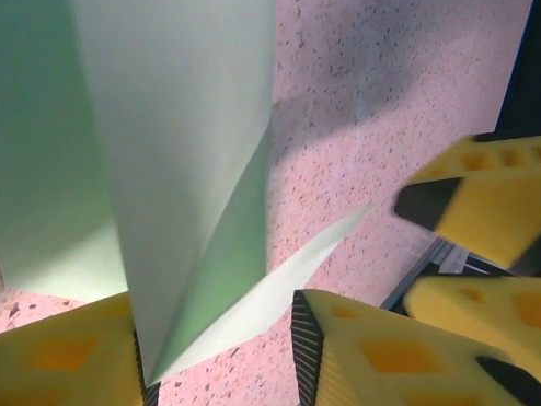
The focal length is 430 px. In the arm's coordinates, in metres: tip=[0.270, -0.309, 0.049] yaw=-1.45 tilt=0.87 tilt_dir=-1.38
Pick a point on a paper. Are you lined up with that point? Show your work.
Paper: at (168, 111)
Going straight down, the gripper lands at: (125, 242)
Gap right in the picture ≈ 0.017 m
Gap up in the picture ≈ 0.033 m
Picture right, in the arm's axes = (cos(yaw), sin(yaw)) = (cos(-1.45), sin(-1.45)) = (0.121, -0.993)
Picture up, in the arm's axes = (-sin(yaw), cos(yaw)) = (0.993, 0.121)
Move = gap right · picture right + gap up · picture up = 0.017 · (0.121, -0.993) + 0.033 · (0.993, 0.121) = (0.035, -0.013) m
New position = tip + move = (0.270, -0.309) + (0.035, -0.013) = (0.305, -0.322) m
Distance to move = √(0.035² + (-0.013)²) = 0.037 m
Lined up (within 0.02 m)? 0.037 ≥ 0.02, so no
